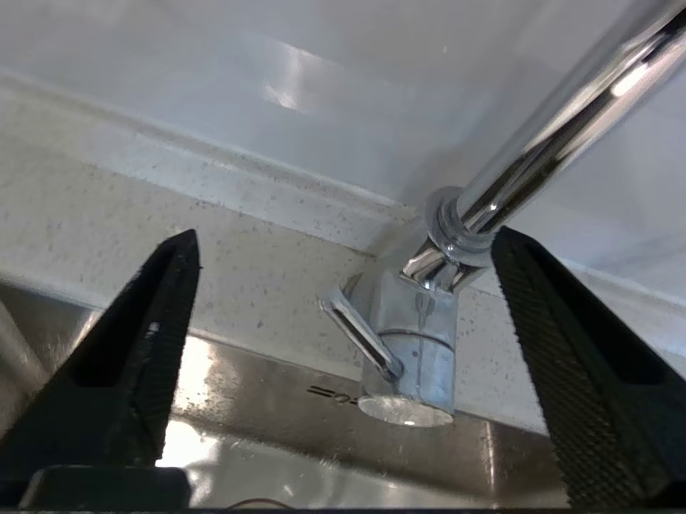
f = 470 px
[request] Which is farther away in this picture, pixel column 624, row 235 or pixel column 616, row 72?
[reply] Pixel column 624, row 235
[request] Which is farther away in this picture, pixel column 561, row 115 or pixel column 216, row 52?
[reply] Pixel column 216, row 52
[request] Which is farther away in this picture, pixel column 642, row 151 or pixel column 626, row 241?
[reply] Pixel column 626, row 241
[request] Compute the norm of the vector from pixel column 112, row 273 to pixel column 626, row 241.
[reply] Approximately 0.441 metres
